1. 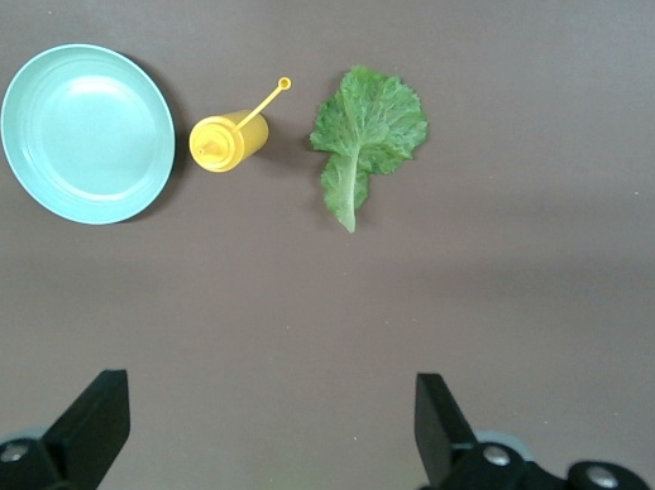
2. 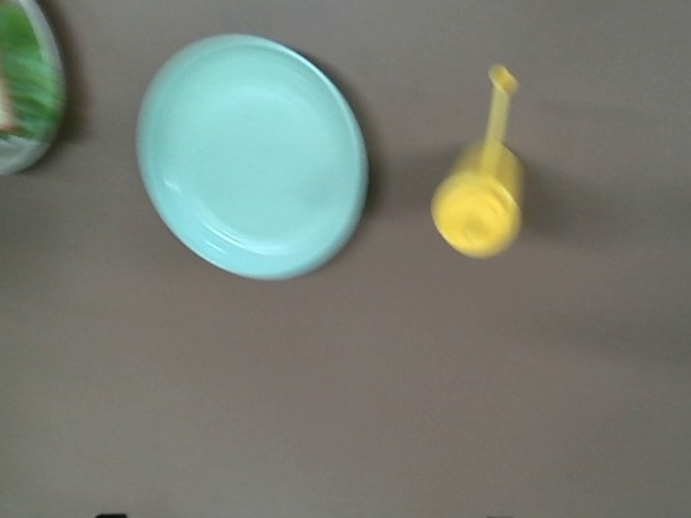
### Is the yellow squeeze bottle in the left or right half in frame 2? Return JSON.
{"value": "right"}

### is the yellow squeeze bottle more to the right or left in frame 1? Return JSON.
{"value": "left"}

